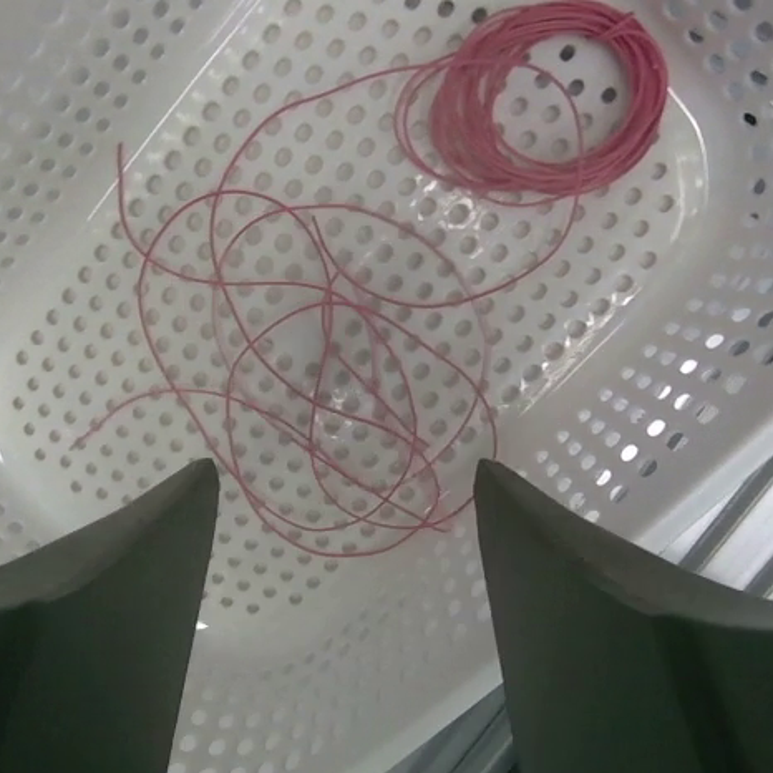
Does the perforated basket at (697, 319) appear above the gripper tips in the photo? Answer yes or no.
yes

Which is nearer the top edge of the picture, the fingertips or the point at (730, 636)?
the fingertips

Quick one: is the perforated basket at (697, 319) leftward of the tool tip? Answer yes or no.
no

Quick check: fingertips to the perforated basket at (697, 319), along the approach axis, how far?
around 8.5 centimeters

